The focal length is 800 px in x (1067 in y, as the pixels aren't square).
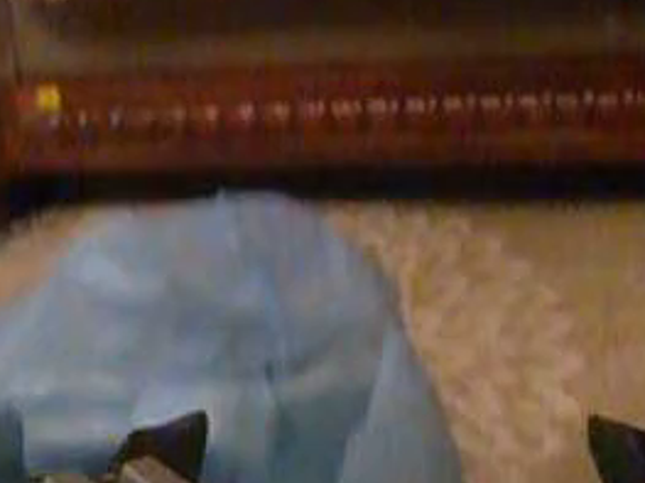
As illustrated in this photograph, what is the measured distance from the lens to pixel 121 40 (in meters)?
0.891

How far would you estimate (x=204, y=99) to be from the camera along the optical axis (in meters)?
0.894

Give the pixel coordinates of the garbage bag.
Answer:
(221, 344)

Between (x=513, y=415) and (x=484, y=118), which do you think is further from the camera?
(x=484, y=118)

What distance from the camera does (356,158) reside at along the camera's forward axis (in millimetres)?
875

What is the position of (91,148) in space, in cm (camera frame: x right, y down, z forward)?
(-26.9, -8.3, 94.2)

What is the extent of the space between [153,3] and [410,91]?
287 mm

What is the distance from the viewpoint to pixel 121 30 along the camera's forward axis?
2.908 feet

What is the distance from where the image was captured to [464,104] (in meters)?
0.830

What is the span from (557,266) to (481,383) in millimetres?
172

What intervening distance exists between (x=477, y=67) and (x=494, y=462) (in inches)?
12.44

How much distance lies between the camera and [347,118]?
0.862 m

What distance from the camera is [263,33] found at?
0.856 m

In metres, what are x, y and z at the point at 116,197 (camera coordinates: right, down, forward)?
(-0.272, -0.045, 1.069)

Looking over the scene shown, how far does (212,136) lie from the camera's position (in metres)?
0.907

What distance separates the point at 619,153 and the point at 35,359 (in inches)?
25.44
